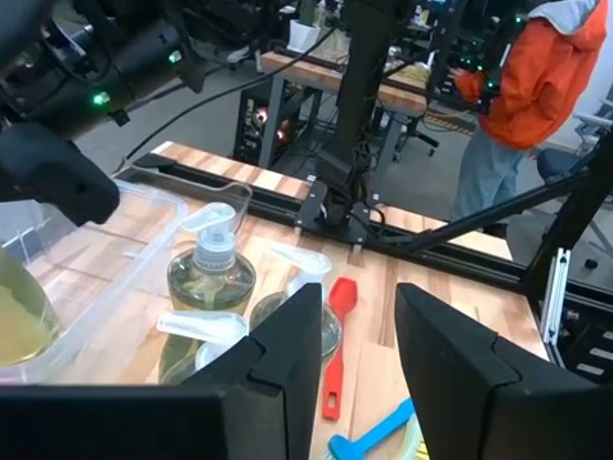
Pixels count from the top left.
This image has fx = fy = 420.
### Subtracting the camera distance of the soap bottle at pixel (210, 273) from that of the blue brush at pixel (390, 423), is the result negative or positive?
Positive

### With the camera looking straight north, which compass direction, west or east, leads from the soap bottle at pixel (210, 273) toward the blue brush at pixel (390, 423)?
East

### Counting sideways only, which of the blue brush at pixel (390, 423) or the soap bottle at pixel (210, 273) sits farther from the right side of the frame?
The soap bottle

### Suppose a haze effect is added that grows stronger toward the bottom of the picture; which of the soap bottle at pixel (210, 273) or the blue brush at pixel (390, 423) looks hazier?
The blue brush

